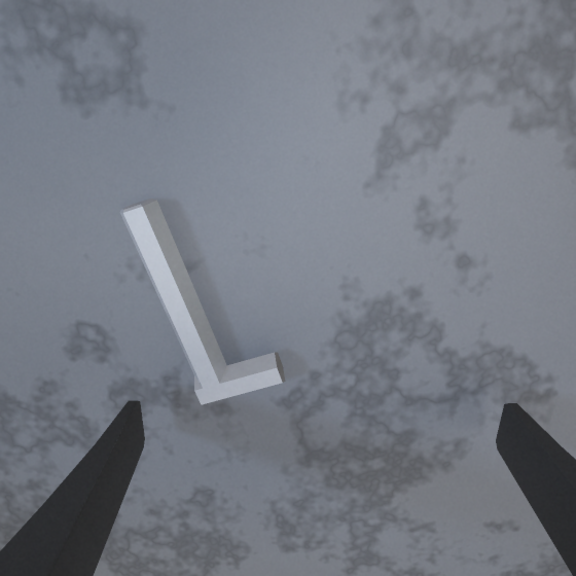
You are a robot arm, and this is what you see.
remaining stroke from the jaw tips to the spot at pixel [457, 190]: 0.008 meters
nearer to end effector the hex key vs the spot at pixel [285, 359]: the spot at pixel [285, 359]
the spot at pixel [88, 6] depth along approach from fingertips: 0.009 meters
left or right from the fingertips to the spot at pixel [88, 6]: left
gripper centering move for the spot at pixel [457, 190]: right 0.027 meters, then up 0.053 meters
